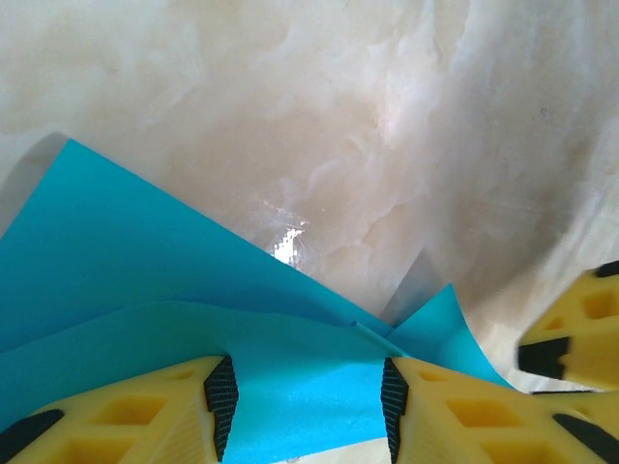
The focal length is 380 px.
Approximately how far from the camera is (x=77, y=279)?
0.233ft

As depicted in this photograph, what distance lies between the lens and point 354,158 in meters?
0.103

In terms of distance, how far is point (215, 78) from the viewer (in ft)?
0.263

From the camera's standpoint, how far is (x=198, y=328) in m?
0.085

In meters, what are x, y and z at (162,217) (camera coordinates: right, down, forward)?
(-0.028, -0.004, 0.077)

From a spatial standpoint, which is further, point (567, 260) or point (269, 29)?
point (567, 260)

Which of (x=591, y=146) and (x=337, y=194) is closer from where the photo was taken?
(x=337, y=194)

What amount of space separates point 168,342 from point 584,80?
0.193 metres

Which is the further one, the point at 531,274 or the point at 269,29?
the point at 531,274

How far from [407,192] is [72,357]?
96 mm

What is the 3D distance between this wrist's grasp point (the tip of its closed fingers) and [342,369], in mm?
19

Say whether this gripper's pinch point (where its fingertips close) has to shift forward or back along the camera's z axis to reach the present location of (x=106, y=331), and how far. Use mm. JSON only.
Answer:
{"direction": "back", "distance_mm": 19}

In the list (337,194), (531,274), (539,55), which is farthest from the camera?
(531,274)

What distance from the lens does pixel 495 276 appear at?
15.2 cm

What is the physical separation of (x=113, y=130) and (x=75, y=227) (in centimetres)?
2.0

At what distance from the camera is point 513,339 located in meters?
0.169

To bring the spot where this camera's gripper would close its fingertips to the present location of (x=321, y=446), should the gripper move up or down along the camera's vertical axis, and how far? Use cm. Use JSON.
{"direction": "down", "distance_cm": 2.9}

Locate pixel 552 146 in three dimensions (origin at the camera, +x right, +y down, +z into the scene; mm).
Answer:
(105, -37, 158)

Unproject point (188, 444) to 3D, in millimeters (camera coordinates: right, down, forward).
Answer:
(-20, 37, 67)

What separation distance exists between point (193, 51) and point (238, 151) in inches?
0.86

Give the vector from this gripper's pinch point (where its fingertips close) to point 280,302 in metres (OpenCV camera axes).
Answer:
(-0.006, -0.017, 0.003)

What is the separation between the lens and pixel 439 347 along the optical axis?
0.440ft

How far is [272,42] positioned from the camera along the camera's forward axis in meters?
0.085

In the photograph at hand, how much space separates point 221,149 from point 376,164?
46mm

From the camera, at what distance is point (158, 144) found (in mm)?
76

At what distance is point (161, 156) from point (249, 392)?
61 mm

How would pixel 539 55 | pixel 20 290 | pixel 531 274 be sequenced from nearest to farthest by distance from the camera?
1. pixel 20 290
2. pixel 539 55
3. pixel 531 274
